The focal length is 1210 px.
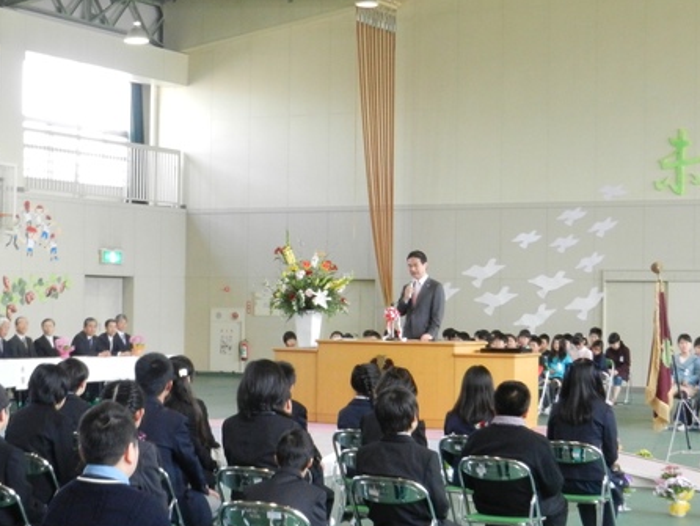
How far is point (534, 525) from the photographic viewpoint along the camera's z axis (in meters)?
6.53

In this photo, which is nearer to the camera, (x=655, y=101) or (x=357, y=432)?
(x=357, y=432)

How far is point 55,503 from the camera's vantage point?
406 centimetres

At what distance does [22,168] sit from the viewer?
67.0 feet

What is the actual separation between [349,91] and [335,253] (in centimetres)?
293

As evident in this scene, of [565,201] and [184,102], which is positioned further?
[184,102]

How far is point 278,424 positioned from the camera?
5.97m

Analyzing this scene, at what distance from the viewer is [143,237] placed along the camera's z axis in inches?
898

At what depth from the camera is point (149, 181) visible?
23.2 meters

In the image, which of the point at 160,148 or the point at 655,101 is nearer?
the point at 655,101

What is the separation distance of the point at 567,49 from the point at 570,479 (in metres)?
14.0

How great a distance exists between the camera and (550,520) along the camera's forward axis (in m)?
6.65

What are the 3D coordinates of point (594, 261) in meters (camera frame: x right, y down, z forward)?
(3.97, -0.02, 19.69)

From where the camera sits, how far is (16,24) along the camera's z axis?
20.2m

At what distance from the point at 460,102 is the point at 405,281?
10.6 ft

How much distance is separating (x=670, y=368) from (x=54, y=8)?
45.6 feet

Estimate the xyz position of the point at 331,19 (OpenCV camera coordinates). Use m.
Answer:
(-0.33, -4.43, 22.14)

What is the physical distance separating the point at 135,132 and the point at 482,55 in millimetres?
7013

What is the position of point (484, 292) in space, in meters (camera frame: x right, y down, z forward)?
(2.28, 0.51, 20.61)

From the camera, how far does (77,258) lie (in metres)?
21.3

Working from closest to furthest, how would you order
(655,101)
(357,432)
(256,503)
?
(256,503) < (357,432) < (655,101)

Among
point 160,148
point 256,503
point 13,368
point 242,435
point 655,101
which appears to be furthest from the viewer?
point 160,148

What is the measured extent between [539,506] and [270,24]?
17.6m
